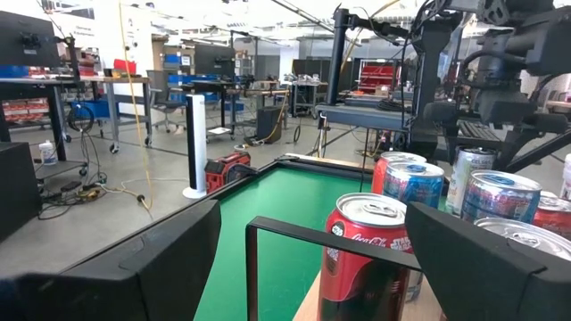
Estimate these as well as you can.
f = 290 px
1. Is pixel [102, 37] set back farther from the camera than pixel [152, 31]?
No
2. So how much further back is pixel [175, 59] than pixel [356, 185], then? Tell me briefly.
About 392 cm.
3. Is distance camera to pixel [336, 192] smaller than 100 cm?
Yes
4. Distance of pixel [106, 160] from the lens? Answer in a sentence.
It's about 314 cm away.
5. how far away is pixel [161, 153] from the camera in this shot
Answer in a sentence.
It's roughly 349 cm from the lens.
